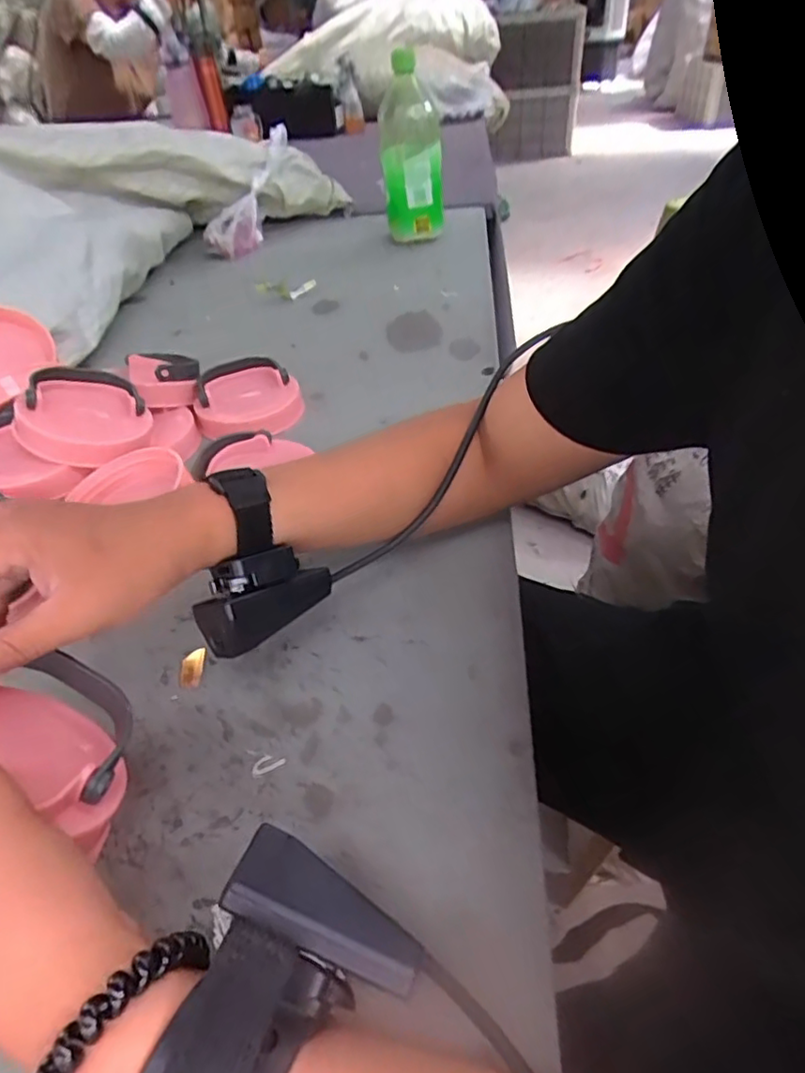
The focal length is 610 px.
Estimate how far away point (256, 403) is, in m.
0.542
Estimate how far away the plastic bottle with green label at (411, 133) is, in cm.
82.0
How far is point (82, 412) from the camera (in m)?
0.467
